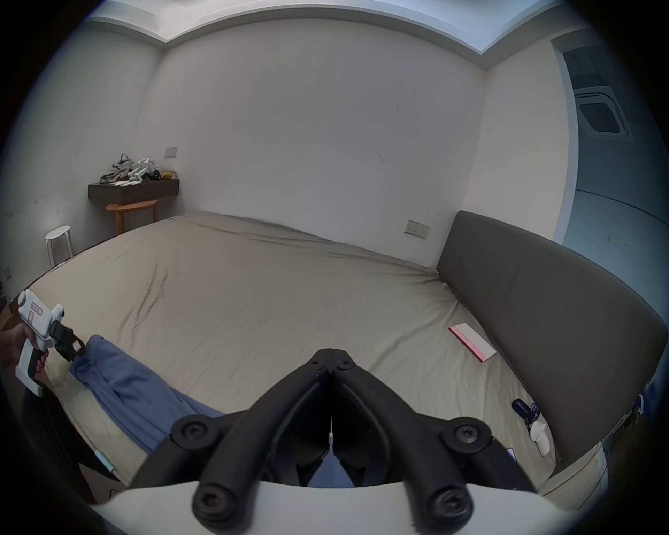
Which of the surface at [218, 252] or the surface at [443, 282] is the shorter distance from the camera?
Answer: surface at [218, 252]
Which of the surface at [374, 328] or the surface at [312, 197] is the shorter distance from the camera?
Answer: surface at [374, 328]
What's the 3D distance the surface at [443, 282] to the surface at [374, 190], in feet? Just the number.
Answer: 2.5
